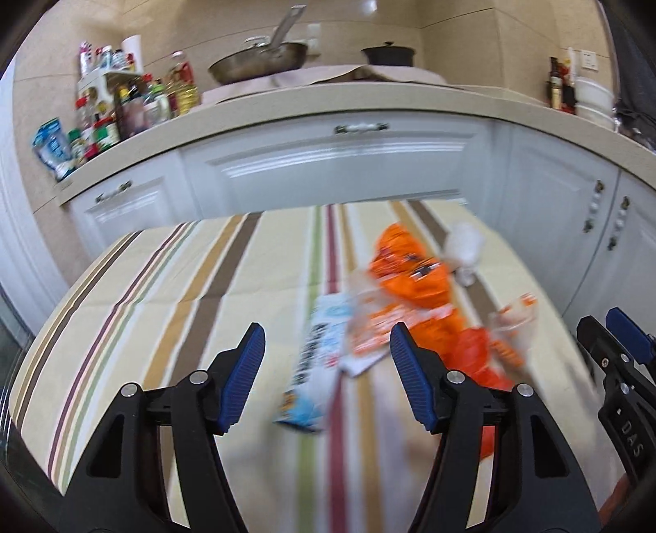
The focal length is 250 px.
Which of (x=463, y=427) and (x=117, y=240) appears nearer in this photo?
(x=463, y=427)

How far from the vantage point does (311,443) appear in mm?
140

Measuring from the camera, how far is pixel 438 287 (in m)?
0.205

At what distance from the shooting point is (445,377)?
7.2 cm

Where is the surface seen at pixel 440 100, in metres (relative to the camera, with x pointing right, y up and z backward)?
(0.261, 0.385, -0.457)

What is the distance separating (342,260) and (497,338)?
0.196 meters

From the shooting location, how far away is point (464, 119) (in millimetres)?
509

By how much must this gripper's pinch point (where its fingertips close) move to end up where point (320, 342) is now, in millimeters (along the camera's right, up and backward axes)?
(-6, -24, -56)

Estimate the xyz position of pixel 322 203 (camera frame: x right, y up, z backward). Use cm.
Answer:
(-1.6, 14.3, -58.2)

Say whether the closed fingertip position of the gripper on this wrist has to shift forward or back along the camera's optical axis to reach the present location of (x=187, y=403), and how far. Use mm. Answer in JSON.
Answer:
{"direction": "back", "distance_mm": 72}

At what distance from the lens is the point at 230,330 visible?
0.229m

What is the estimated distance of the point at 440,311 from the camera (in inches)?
7.24

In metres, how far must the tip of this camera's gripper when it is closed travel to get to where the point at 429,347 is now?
0.077

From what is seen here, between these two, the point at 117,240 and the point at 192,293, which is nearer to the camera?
the point at 192,293

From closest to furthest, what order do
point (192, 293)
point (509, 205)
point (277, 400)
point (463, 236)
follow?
point (277, 400)
point (463, 236)
point (192, 293)
point (509, 205)

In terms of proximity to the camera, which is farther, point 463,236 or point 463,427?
point 463,236

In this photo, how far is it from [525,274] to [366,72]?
52.6cm

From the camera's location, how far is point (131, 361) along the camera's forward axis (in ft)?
0.639

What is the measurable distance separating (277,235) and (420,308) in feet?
0.811

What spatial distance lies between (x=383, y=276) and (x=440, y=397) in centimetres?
16.6

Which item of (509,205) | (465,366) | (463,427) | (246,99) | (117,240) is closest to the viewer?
(463,427)

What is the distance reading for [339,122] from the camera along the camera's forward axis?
1.551 ft

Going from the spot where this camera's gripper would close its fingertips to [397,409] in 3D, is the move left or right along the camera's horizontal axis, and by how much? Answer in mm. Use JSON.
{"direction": "right", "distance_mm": 48}

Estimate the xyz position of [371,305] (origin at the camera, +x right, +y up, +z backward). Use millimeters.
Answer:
(33, -32, -194)

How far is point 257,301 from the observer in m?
0.259

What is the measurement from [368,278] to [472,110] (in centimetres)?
59.4

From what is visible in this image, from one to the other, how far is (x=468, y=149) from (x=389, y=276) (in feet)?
1.877
